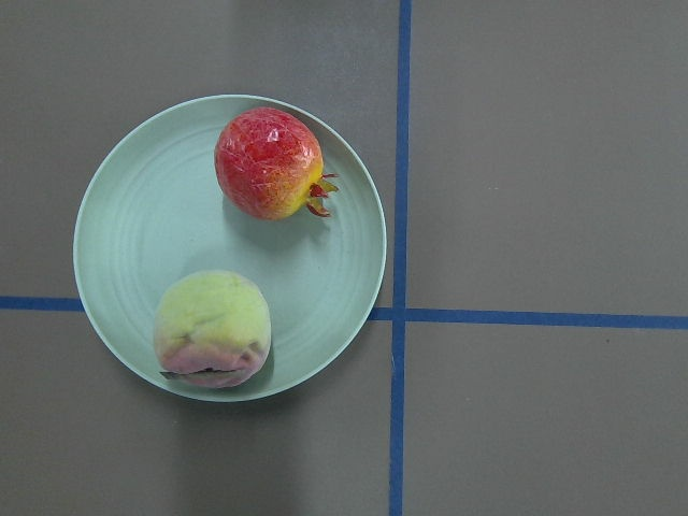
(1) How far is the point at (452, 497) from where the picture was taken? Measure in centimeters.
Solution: ~37.5 centimeters
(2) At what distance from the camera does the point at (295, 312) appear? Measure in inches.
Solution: ~15.2 inches
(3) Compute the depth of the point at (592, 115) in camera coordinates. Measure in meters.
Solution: ~0.423 meters
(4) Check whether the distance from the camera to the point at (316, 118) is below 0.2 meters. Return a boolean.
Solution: false
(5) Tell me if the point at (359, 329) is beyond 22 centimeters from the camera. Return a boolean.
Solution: true
